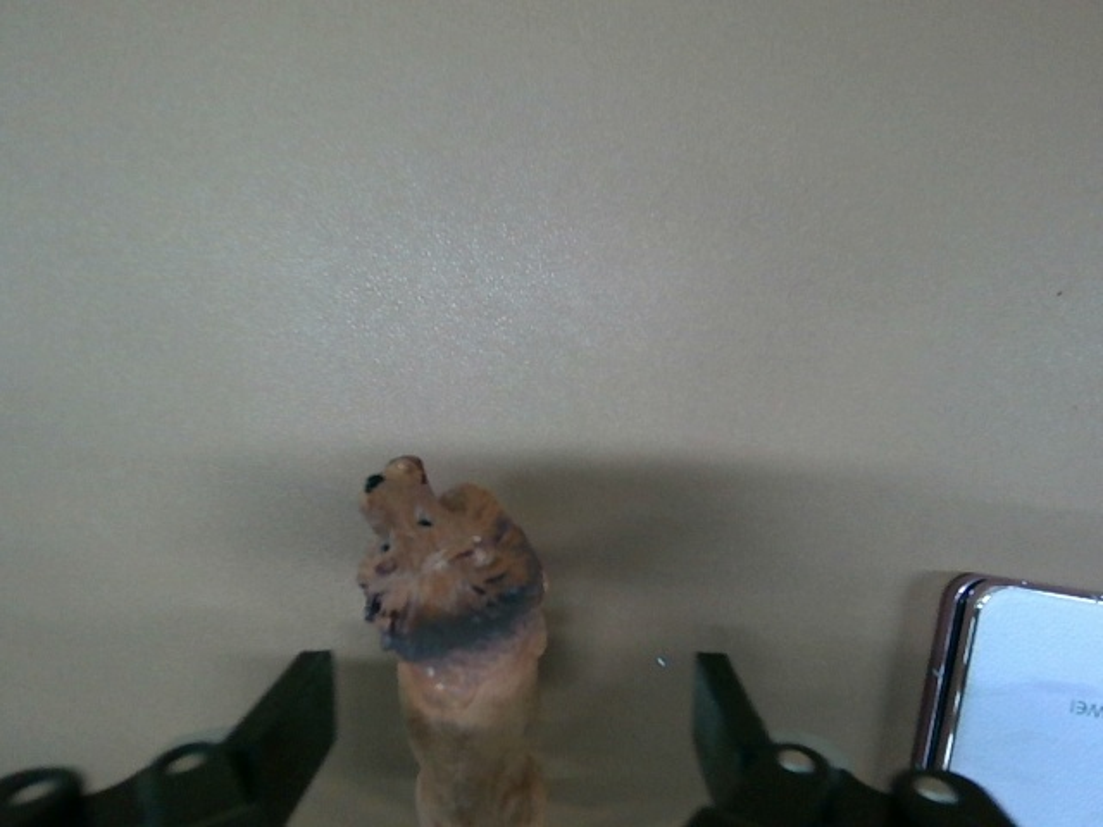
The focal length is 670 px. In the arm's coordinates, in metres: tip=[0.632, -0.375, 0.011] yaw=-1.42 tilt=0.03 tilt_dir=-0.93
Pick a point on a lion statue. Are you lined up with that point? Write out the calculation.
Lion statue: pixel (455, 648)
Going straight down, the gripper lands at: (514, 673)
Error right in the picture ~ -0.008 m
Error up in the picture ~ 0.025 m
Picture right, in the arm's axes = (cos(yaw), sin(yaw)) = (cos(-1.42), sin(-1.42)) = (0.150, -0.989)
Picture up, in the arm's axes = (-sin(yaw), cos(yaw)) = (0.989, 0.150)
Move = error right * picture right + error up * picture up = -0.008 * (0.150, -0.989) + 0.025 * (0.989, 0.150) = (0.024, 0.012) m
Target = tip + move = (0.632, -0.375) + (0.024, 0.012) = (0.656, -0.363) m
Length of the move = sqrt(0.024**2 + 0.012**2) = 0.027 m
Lined up (within 0.02 m)? 0.027 >= 0.02, so no
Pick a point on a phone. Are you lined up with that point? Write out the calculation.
Phone: pixel (1015, 705)
Going straight down, the gripper lands at: (514, 673)
Error right in the picture ~ 0.136 m
Error up in the picture ~ -0.021 m
Picture right, in the arm's axes = (cos(yaw), sin(yaw)) = (cos(-1.42), sin(-1.42)) = (0.150, -0.989)
Picture up, in the arm's axes = (-sin(yaw), cos(yaw)) = (0.989, 0.150)
Move = error right * picture right + error up * picture up = 0.136 * (0.150, -0.989) + (-0.021) * (0.989, 0.150) = (0.000, -0.138) m
Target = tip + move = (0.632, -0.375) + (0.000, -0.138) = (0.632, -0.513) m
Length of the move = sqrt(0.000**2 + (-0.138)**2) = 0.138 m
Lined up (within 0.02 m)? 0.138 >= 0.02, so no
